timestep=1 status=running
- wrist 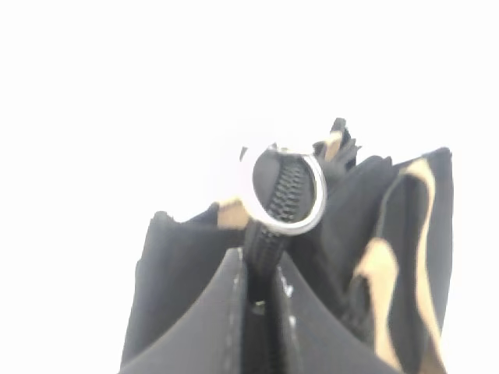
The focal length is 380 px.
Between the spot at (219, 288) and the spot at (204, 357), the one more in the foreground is the spot at (204, 357).
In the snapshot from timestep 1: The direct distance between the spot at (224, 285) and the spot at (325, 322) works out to 2.7 cm.
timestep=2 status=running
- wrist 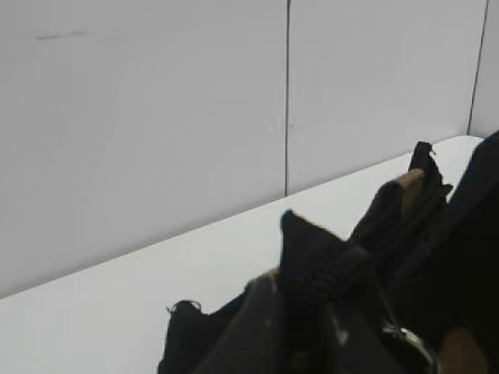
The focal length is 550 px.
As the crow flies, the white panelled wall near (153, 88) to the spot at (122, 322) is 22.4 cm.
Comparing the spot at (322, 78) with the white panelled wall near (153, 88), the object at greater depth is the spot at (322, 78).
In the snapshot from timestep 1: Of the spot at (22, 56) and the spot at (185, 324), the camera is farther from the spot at (22, 56).
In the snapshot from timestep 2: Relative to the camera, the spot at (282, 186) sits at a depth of 69.6 cm.
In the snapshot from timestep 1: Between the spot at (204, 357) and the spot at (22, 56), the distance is 47.2 cm.
